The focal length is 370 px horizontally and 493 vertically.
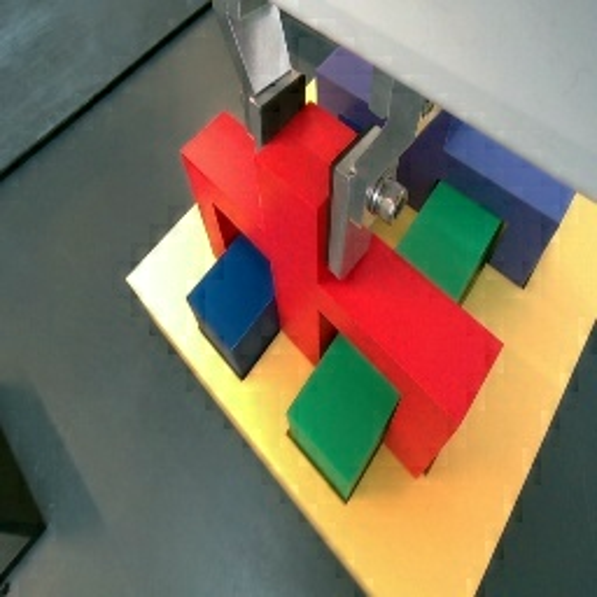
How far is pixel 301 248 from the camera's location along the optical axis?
145mm

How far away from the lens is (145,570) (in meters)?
0.220

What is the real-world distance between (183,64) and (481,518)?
0.427 m

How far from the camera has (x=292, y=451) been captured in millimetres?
186

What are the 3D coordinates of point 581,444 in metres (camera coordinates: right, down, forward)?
(0.181, 0.069, 0.225)

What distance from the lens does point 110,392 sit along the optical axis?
0.266 metres

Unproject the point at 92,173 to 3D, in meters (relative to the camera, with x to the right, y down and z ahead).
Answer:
(-0.198, -0.092, 0.357)

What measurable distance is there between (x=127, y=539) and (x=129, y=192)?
0.746 feet

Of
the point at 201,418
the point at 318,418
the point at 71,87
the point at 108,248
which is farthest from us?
the point at 71,87

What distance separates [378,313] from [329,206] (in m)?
0.039

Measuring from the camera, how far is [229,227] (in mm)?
215

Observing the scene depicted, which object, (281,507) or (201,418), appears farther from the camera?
(201,418)

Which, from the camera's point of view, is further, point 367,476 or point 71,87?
point 71,87

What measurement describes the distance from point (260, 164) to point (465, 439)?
141 mm

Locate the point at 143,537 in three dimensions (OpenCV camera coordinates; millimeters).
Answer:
(-93, 113, 227)

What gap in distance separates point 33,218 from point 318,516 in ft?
1.103

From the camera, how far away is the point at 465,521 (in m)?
0.167

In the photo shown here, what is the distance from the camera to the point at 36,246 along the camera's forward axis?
328 millimetres

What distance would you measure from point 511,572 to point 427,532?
0.262 ft

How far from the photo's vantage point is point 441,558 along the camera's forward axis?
162mm

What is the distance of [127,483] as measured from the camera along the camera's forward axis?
0.788ft

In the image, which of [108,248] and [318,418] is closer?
[318,418]

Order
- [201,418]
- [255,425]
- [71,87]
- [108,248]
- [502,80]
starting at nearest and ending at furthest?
[502,80] < [255,425] < [201,418] < [108,248] < [71,87]
